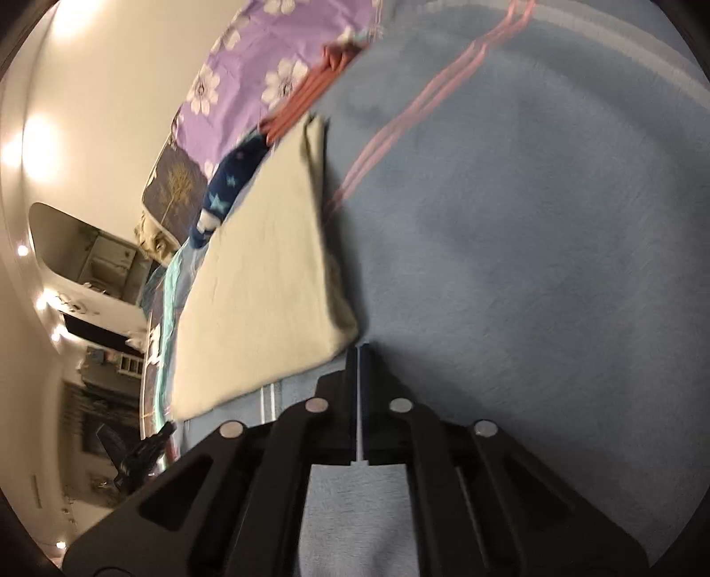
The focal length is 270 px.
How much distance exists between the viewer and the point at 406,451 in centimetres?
6.4

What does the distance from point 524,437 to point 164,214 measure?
1.724m

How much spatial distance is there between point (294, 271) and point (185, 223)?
1452 millimetres

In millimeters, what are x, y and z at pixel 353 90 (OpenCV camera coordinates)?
(-3, -191, 224)

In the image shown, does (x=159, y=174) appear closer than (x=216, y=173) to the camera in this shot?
No

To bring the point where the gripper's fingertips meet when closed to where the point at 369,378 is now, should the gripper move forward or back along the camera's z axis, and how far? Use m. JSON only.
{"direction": "back", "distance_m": 0.035}

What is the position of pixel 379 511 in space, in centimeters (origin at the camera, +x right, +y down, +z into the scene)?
(1.0, 9.6, 8.4)

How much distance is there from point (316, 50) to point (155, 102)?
3.022 ft

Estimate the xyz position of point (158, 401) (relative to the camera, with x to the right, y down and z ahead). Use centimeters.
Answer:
(-61.1, 36.9, 62.2)

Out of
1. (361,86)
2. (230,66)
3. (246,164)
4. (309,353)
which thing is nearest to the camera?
(309,353)

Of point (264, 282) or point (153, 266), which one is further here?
point (153, 266)

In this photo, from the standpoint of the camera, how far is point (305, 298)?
0.538ft

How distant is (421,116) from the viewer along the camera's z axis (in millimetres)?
140

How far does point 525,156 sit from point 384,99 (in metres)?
0.133

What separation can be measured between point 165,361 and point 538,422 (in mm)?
956

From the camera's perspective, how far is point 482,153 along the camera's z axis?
0.105 metres

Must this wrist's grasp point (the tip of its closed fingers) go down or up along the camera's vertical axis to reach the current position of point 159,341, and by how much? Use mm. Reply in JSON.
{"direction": "down", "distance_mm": 200}

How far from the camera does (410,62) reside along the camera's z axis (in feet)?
0.518

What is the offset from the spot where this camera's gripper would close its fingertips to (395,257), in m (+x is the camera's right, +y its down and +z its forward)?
(0.018, -0.048, 0.002)

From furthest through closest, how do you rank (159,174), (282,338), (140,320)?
(140,320) > (159,174) > (282,338)

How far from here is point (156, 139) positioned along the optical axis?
41.49 inches

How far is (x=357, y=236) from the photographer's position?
0.158 metres

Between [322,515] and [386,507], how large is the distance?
1.80 inches

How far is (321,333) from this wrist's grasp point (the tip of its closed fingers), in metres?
0.027

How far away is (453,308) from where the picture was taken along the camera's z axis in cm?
10.1

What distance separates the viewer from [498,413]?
2.90 inches
